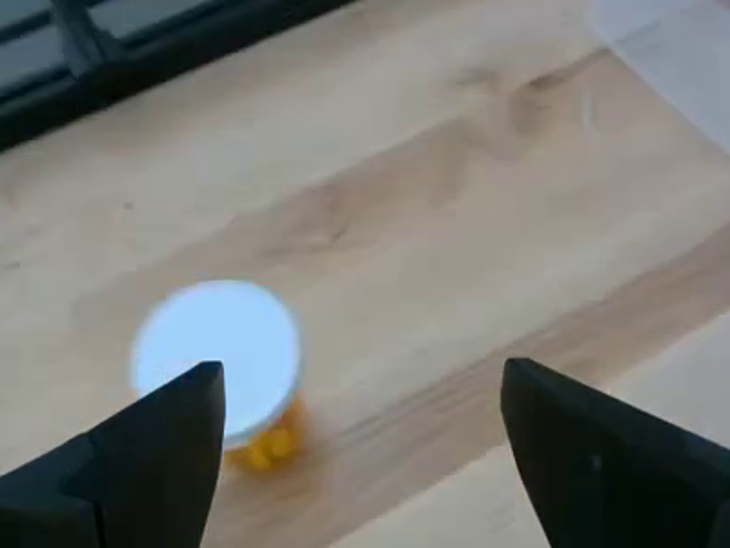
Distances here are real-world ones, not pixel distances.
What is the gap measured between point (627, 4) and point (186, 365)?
0.915 feet

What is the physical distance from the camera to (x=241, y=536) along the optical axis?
0.604 feet

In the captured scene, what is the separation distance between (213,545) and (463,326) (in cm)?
11.4

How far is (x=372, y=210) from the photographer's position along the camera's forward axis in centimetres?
24.3

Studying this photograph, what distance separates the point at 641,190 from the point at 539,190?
0.134 feet

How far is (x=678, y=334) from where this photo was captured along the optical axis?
21.9 cm

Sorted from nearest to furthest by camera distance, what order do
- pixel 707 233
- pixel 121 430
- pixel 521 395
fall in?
pixel 121 430 < pixel 521 395 < pixel 707 233

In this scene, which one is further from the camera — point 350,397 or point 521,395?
point 350,397

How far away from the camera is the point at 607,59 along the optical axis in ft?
0.93

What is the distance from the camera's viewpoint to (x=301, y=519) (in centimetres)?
18.7

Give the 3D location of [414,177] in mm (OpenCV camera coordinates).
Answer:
(20, -40, 250)

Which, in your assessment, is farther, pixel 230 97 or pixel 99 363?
pixel 230 97

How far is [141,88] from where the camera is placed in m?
0.28

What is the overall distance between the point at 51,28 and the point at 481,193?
21.6cm

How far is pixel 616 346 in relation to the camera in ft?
0.71

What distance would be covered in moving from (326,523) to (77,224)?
15.8 cm

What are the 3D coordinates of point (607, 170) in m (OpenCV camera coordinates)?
(0.099, -0.043, 0.252)

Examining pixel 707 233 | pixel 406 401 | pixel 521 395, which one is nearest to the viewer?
pixel 521 395

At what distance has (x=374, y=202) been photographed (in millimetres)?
244

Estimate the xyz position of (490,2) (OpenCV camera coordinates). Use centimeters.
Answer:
(6.2, -13.5, 30.0)

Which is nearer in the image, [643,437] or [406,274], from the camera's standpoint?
[643,437]

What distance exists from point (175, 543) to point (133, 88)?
248mm

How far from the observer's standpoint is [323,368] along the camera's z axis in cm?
21.1
